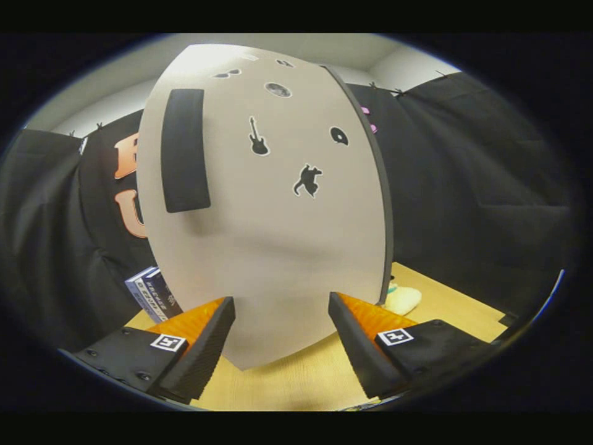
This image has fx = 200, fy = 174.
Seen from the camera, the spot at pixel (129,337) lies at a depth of 0.056 metres.
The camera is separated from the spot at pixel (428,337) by 0.066 metres.
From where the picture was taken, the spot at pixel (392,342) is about 0.071 metres away.
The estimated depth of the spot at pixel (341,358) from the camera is 0.393 metres.
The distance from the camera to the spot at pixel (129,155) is 0.678 metres.
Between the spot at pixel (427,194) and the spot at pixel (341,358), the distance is 1.012 metres.
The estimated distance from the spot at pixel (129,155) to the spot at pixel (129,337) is 1.052 metres.
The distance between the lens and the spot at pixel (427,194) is 0.957 metres.
